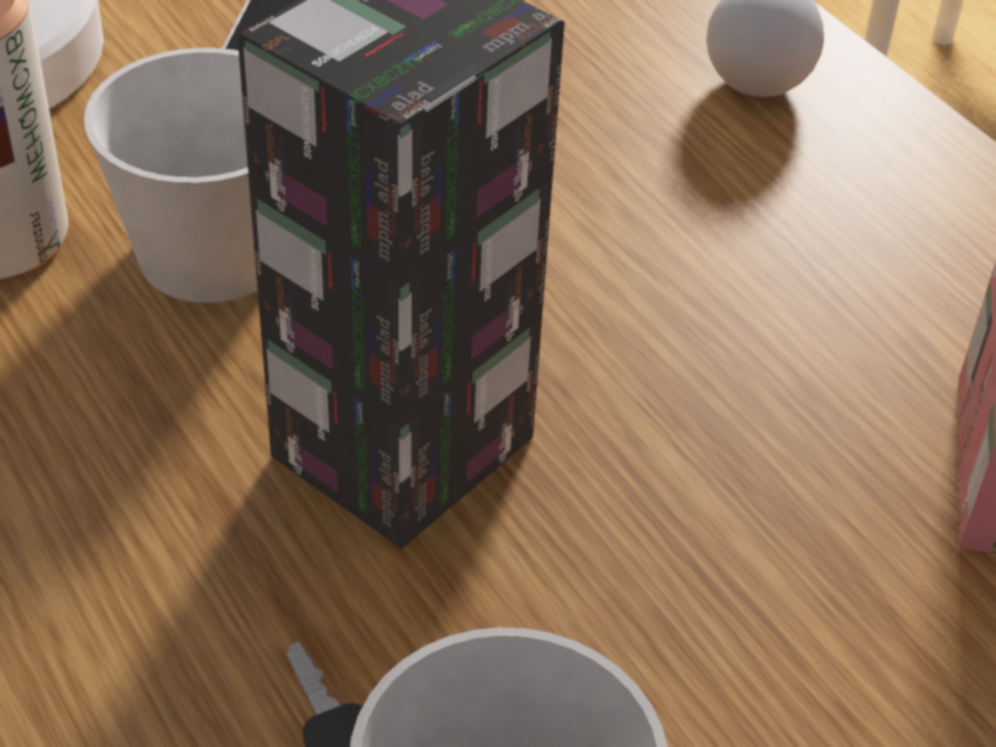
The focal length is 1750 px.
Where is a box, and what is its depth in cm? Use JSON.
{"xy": [401, 241], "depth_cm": 54.3}
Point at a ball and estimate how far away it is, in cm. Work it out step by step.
Pixel: (764, 44)
Edge pixels: (707, 48), (823, 48)
Size in the image = 823 − 707 = 116 px
Actual size ≈ 5.5 cm
Depth = focal length × actual size ÷ size in the image = 1750 × 5.5 ÷ 116 = 83.0 cm
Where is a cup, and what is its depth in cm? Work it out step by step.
Pixel: (180, 138)
Edge pixels: (158, 54), (178, 298)
Size in the image = √((178 − 158)² + (298 − 54)²) = 245 px
Actual size ≈ 10.3 cm
Depth = focal length × actual size ÷ size in the image = 1750 × 10.3 ÷ 245 = 73.6 cm
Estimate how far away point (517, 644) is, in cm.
52.5
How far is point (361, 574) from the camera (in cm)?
64.1
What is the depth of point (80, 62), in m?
0.832
